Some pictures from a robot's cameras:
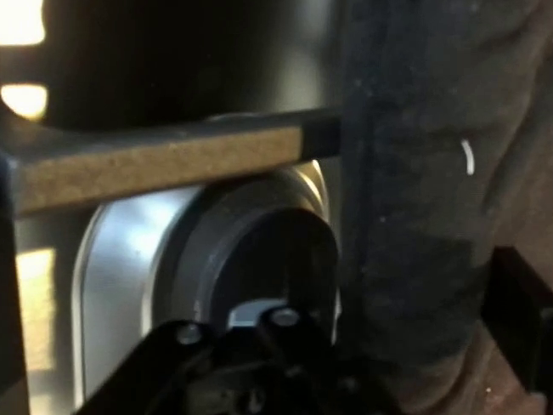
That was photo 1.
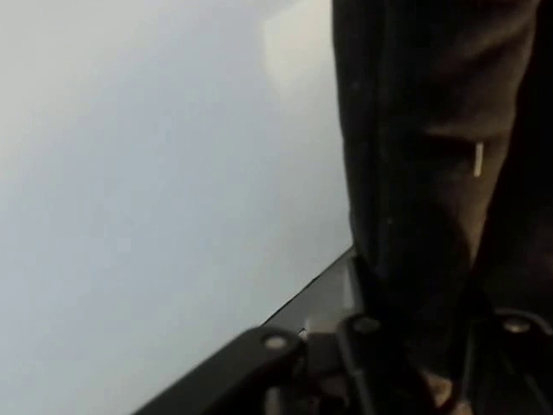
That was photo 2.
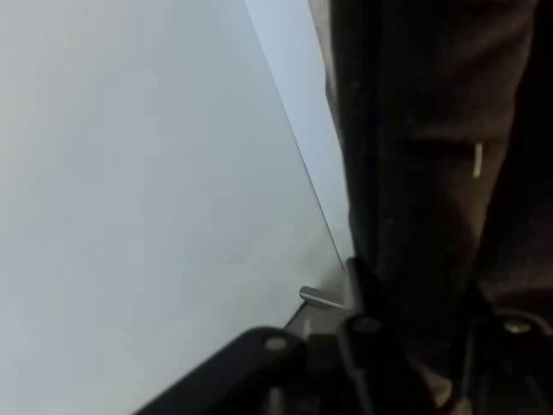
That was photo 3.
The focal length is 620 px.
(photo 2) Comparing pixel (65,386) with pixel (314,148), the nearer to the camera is pixel (65,386).
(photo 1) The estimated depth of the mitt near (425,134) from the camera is 132mm.
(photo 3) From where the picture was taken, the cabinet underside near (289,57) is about 373mm away.
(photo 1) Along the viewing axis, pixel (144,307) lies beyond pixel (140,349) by 98mm.
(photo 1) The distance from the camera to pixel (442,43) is 125mm.
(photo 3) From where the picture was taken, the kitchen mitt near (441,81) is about 127mm away.
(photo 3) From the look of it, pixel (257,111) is 391mm from the camera.
